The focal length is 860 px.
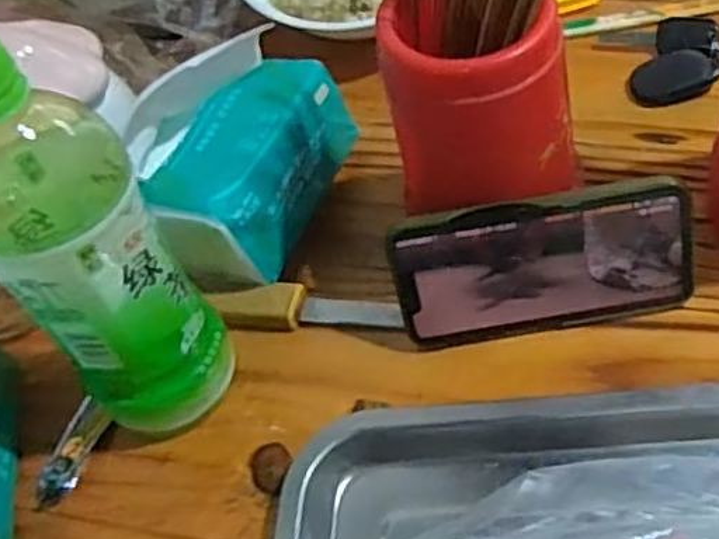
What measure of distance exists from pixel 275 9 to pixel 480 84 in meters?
0.271

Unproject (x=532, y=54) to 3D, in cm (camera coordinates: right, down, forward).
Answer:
(7.4, -9.2, 35.1)

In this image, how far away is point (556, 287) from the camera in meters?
0.418

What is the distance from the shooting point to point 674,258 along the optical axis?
1.328 feet

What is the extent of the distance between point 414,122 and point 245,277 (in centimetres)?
13.9

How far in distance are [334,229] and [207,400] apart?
0.131m

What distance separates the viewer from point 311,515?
15.80 inches

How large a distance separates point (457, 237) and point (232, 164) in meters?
0.129

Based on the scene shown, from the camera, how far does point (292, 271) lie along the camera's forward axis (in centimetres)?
51.0

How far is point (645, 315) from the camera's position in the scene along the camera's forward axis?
42.3cm

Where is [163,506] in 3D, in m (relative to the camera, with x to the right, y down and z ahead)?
(-0.086, 0.109, 0.436)

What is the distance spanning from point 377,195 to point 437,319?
0.133 meters

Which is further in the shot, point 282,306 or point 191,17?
point 191,17

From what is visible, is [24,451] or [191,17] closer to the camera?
[24,451]

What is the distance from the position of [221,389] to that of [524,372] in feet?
0.501

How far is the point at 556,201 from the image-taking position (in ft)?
1.291

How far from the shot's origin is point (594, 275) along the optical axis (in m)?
0.413

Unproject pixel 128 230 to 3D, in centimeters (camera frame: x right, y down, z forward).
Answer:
(-8.7, -1.7, 36.1)

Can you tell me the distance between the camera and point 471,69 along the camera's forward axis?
343mm

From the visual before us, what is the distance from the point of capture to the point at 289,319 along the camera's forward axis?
1.539 ft
